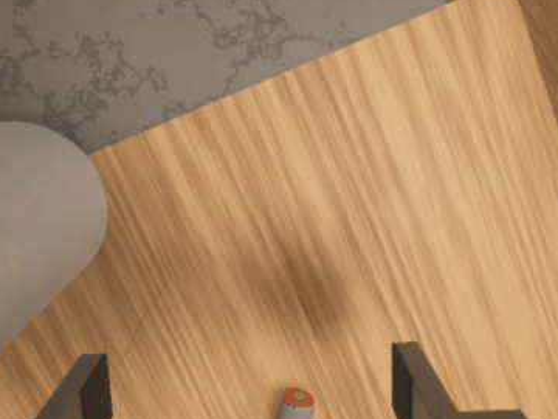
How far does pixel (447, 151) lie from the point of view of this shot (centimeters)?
19.7 cm.

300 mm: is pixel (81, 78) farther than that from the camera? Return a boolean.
False

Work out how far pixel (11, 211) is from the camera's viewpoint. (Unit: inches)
5.0 in.

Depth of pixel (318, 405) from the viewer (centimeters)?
22.1 cm.

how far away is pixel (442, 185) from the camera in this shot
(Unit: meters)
0.200 m.

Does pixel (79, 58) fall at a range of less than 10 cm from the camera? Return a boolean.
False

